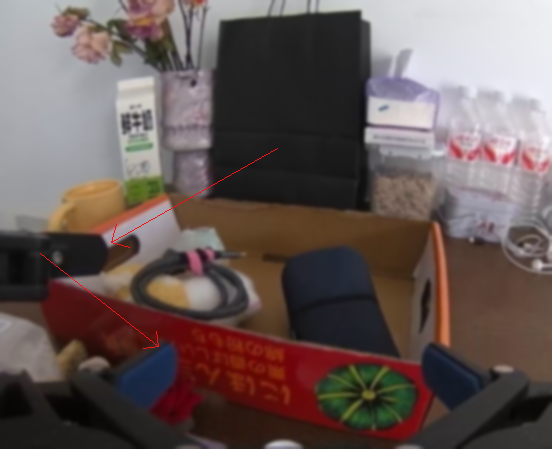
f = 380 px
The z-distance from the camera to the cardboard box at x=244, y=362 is 213mm.
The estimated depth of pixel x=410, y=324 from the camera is 316mm.
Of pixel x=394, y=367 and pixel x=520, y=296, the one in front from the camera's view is pixel x=394, y=367.
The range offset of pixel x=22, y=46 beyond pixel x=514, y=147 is 397mm.
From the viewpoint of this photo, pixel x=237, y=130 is 627mm away.
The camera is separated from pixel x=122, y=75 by 804mm.
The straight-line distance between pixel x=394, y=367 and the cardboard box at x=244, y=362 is 88mm.
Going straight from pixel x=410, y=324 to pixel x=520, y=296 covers 155mm.
